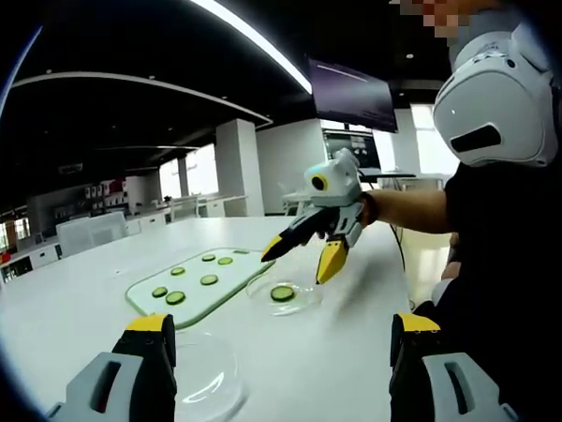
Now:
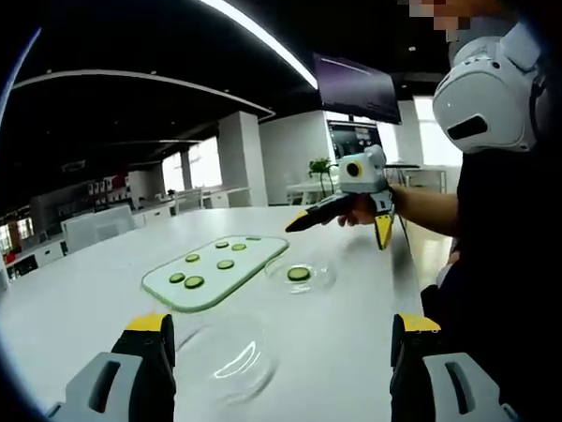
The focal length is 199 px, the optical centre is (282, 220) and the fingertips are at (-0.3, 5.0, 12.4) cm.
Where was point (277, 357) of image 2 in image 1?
[251, 385]
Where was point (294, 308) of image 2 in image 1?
[276, 331]
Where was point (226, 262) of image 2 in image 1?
[210, 277]
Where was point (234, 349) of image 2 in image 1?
[209, 373]
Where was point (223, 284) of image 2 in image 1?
[204, 302]
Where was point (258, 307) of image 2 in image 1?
[236, 330]
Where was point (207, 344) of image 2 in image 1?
[183, 367]
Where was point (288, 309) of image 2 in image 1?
[267, 333]
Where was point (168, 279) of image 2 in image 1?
[151, 293]
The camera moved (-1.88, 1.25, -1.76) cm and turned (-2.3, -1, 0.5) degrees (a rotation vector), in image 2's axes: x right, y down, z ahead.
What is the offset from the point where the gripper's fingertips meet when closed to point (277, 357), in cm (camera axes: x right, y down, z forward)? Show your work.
Match in image 1: (251, 385)
Lens distortion: too large to triangulate
Depth by eye: about 14.5 cm
Right of the camera: about -0.5 cm
Down from the camera: about 12.2 cm
From the fingertips = (right, down, depth) - fingertips = (-0.5, 12.2, 14.5) - (-0.3, 5.0, 12.4) = (-0.2, 7.2, 2.1) cm
If I closed now, would that point be between the fingertips? no
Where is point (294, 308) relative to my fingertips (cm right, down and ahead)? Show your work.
Match in image 1: (276, 331)
Lens distortion: too large to triangulate
Depth by eye: about 21.6 cm
Right of the camera: about 1.4 cm
Down from the camera: about 10.3 cm
From the fingertips = (right, down, depth) - fingertips = (1.4, 10.3, 21.6) - (-0.3, 5.0, 12.4) = (1.7, 5.3, 9.2) cm
If I closed now, would that point be between the fingertips? no
